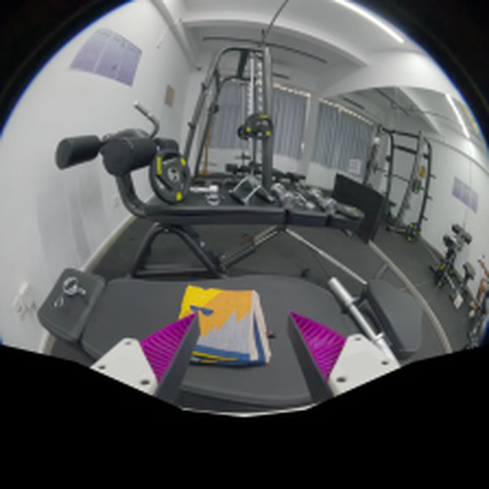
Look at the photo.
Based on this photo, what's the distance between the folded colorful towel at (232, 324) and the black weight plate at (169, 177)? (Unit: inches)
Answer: Around 26.5 inches.
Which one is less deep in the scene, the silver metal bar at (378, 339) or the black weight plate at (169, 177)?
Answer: The silver metal bar.
